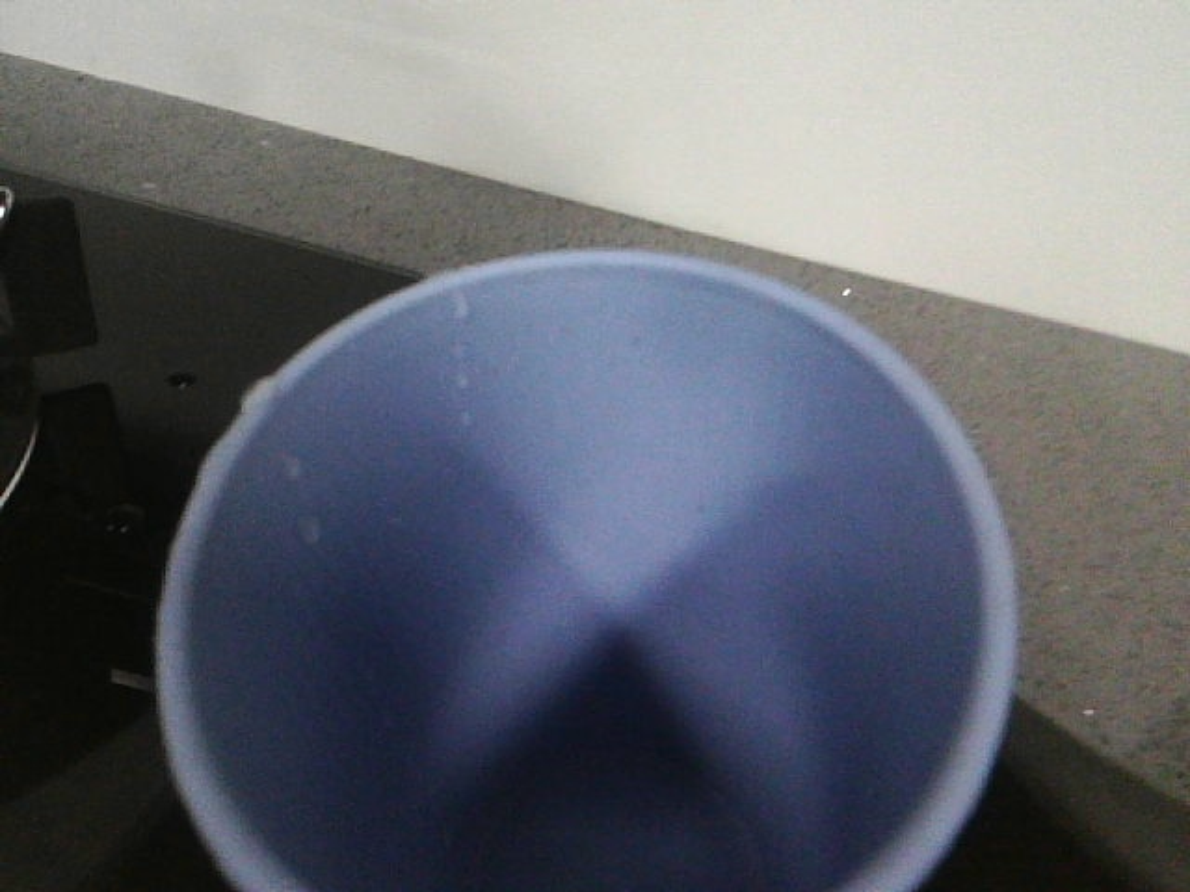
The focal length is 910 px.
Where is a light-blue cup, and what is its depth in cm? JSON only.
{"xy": [592, 575], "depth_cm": 14.0}
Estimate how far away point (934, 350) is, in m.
0.394
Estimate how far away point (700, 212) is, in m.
0.436
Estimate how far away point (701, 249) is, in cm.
42.6
